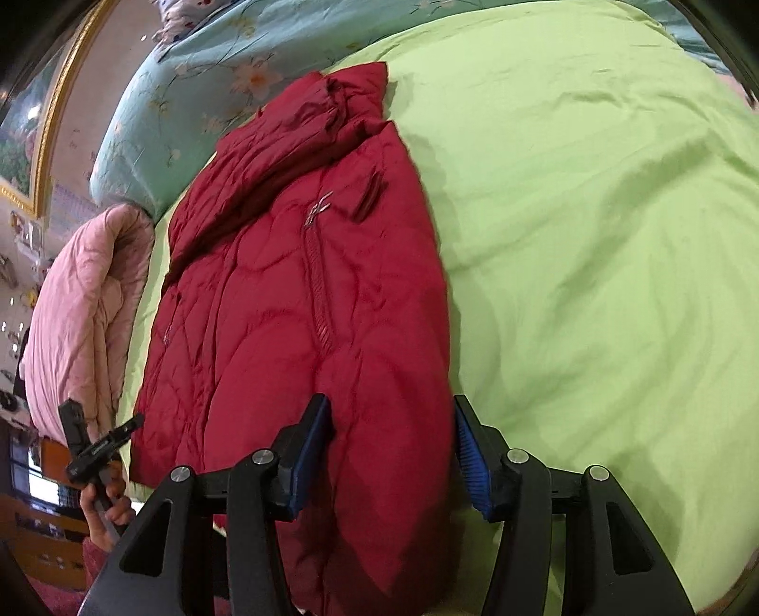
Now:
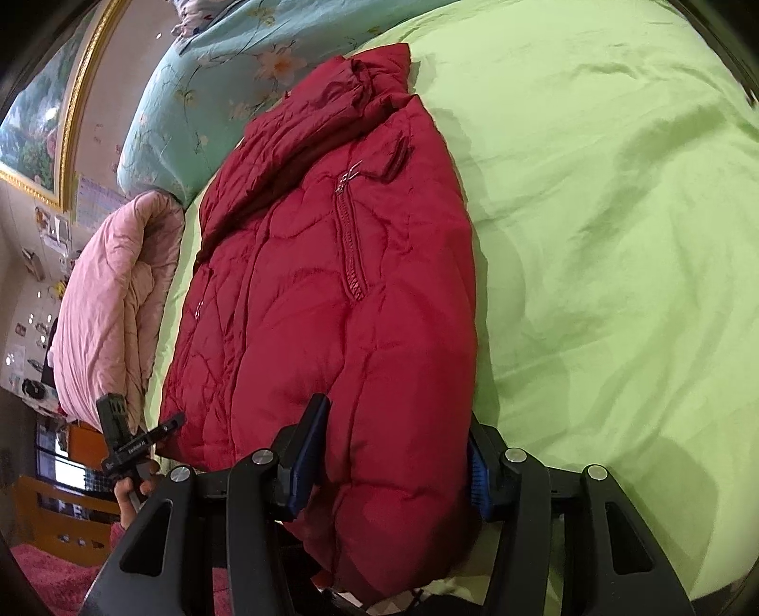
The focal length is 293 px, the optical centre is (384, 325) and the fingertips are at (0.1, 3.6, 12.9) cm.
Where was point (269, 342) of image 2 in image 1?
[238, 387]
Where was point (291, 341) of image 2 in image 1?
[260, 390]
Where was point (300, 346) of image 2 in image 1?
[268, 395]
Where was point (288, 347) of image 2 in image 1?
[256, 395]
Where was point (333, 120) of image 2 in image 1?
[304, 144]
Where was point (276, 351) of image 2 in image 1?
[245, 398]
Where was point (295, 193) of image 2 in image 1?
[264, 219]
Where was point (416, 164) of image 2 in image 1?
[389, 203]
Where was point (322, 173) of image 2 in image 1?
[292, 201]
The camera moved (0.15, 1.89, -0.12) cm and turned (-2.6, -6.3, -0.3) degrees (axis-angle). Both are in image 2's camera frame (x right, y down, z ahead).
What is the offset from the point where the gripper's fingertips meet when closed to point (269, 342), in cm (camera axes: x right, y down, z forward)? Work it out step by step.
In image 1: (238, 387)
Lens distortion: too large to triangulate
Depth ≈ 16.3 cm
Right of the camera ≈ -6.8 cm
Down from the camera ≈ 1.0 cm
From the fingertips = (right, down, depth) - fingertips = (-6.8, 1.0, 16.3) - (0.1, 3.6, 12.9) = (-6.9, -2.6, 3.4) cm
Is that point where the fingertips would close? no
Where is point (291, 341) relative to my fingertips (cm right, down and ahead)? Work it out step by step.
In image 1: (260, 390)
Lens distortion: too large to triangulate
Depth ≈ 14.9 cm
Right of the camera ≈ -4.9 cm
Down from the camera ≈ 0.9 cm
From the fingertips = (right, down, depth) - fingertips = (-4.9, 0.9, 14.9) - (0.1, 3.6, 12.9) = (-5.0, -2.7, 2.0) cm
Is that point where the fingertips would close? no
